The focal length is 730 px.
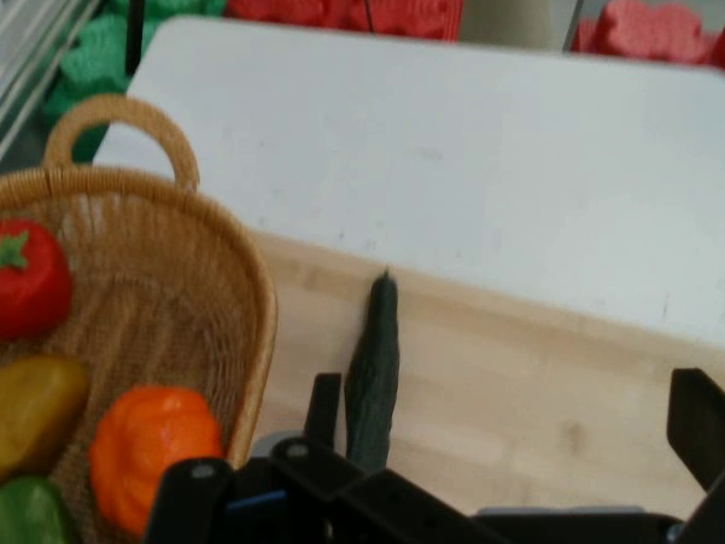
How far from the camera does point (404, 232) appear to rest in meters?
0.584

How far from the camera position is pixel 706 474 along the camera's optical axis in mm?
155

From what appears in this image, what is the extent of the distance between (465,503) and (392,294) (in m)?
0.152

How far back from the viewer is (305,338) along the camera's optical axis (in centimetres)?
51.6

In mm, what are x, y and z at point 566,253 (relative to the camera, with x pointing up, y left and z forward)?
(14, -160, 573)

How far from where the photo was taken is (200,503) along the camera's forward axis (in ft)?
0.370

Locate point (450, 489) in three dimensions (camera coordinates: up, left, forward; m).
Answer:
(-0.135, -0.055, 0.454)

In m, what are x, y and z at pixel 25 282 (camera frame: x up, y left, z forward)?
(-0.007, 0.206, 0.453)

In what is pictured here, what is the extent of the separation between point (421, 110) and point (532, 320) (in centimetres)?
24.5

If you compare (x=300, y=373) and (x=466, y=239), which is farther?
(x=466, y=239)

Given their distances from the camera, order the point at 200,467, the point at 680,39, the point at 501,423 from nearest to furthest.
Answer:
1. the point at 200,467
2. the point at 501,423
3. the point at 680,39

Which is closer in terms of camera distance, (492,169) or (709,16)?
(492,169)

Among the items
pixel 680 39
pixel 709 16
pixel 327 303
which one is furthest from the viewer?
pixel 709 16

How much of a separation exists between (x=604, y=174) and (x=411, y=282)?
8.28 inches

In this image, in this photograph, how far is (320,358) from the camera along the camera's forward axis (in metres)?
0.506

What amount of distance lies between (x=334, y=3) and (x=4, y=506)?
2.256 ft

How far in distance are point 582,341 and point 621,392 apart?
44 millimetres

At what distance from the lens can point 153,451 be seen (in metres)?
0.381

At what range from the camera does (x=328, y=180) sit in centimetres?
61.9

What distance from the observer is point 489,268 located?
1.848 feet

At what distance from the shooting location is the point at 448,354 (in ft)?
1.677

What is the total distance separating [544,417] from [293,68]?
0.415 metres

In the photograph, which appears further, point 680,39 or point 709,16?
point 709,16
